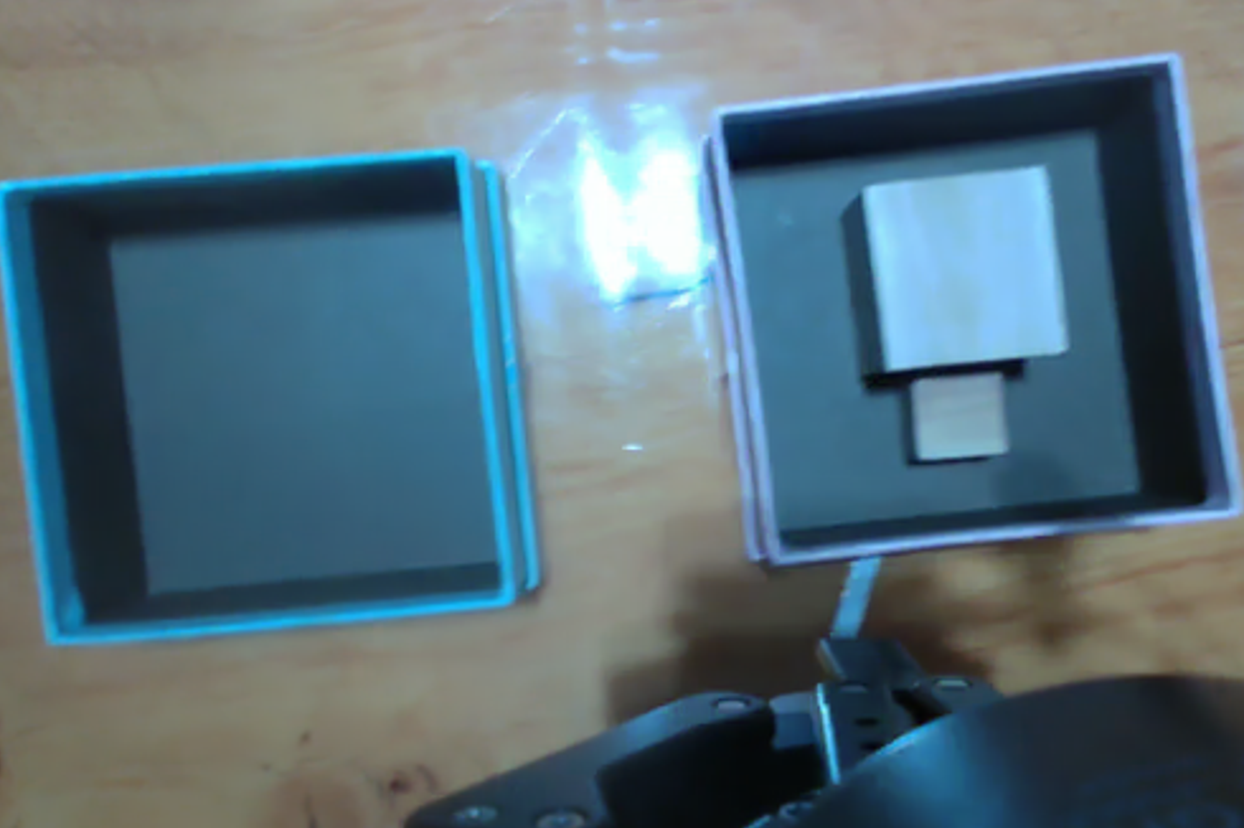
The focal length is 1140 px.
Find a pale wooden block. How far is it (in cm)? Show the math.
Position in the image: (960, 422)
Opposite edges: (913, 420), (1005, 413)
Size in pixels = √((1005 - 913)² + (420 - 413)²) = 92 px
Actual size ≈ 3.1 cm
Depth = focal length · actual size / size in pixels = 1140 · 3.1 / 92 = 38.4 cm
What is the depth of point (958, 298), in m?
0.37
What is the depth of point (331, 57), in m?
0.43
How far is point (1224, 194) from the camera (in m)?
0.44
